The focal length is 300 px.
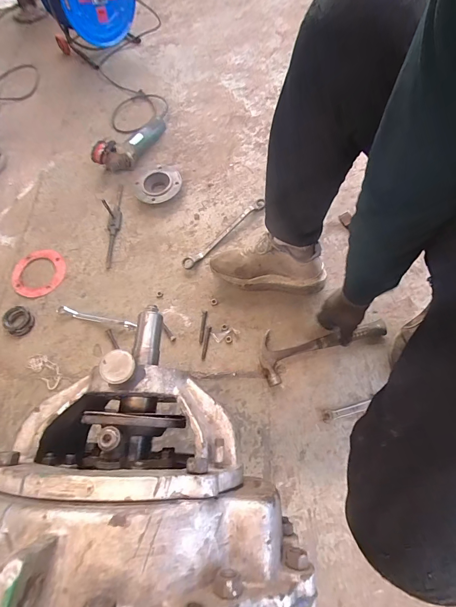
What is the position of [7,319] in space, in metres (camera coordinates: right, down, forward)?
(-0.588, 0.044, 0.794)

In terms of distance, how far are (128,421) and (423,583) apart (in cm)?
36.2

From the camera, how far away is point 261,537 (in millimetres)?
330

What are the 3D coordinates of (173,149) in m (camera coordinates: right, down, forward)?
(-0.187, -0.526, 1.019)

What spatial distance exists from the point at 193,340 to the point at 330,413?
1.215 feet

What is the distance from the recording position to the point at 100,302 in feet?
2.703

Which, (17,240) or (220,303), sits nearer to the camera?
(220,303)

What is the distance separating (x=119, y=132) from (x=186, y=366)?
2.887 feet

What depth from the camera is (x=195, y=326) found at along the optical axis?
78.3 cm

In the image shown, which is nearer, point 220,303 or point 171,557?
point 171,557

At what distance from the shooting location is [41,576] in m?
0.244

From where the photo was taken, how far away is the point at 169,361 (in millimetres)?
744

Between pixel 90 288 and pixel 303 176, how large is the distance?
0.636 meters

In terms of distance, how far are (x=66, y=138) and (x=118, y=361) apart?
1.092 m

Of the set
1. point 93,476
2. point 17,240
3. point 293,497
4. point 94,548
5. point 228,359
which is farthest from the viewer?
point 17,240

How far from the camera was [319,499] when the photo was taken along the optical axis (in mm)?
621

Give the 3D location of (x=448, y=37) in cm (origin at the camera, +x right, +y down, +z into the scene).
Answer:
(15.7, -18.9, 21.1)

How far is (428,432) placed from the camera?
13.63 inches

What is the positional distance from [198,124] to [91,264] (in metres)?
0.621

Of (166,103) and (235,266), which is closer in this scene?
(235,266)

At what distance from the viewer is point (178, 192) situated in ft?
3.125

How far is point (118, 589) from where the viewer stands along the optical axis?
26.1 cm

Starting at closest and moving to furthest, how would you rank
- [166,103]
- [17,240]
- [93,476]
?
1. [93,476]
2. [17,240]
3. [166,103]
